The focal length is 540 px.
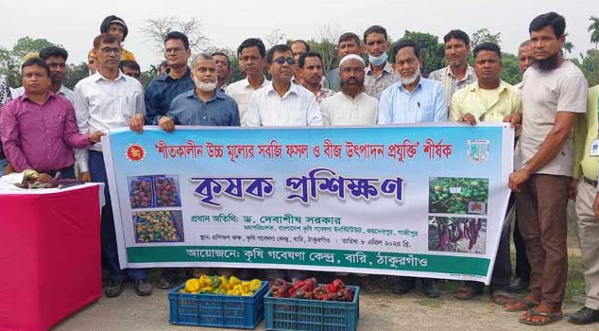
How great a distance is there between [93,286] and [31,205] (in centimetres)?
111

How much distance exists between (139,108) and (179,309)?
213cm

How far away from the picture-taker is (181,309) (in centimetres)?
406

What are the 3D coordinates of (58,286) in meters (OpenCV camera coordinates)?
(-1.83, 0.91, 4.04)

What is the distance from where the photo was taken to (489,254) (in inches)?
177

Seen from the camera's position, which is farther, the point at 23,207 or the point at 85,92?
the point at 85,92

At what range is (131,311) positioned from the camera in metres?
4.42

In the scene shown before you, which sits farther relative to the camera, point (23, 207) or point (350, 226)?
point (350, 226)

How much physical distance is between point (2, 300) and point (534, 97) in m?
4.25

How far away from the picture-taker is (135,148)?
4.85 metres

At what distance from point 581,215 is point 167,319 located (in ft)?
10.7

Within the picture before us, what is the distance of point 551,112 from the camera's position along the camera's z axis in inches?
164

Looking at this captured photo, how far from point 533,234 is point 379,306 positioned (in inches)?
54.7

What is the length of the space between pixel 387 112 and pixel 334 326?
81.3 inches

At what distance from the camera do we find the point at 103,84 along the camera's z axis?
5.00 m

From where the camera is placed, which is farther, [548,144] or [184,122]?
[184,122]

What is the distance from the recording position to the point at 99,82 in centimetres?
500

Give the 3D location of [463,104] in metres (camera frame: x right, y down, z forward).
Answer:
(1.44, -0.53, 4.75)

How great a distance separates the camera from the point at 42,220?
12.5 feet

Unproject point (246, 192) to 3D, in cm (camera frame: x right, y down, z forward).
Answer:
(-48, 24, 482)

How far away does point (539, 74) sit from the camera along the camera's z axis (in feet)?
13.8
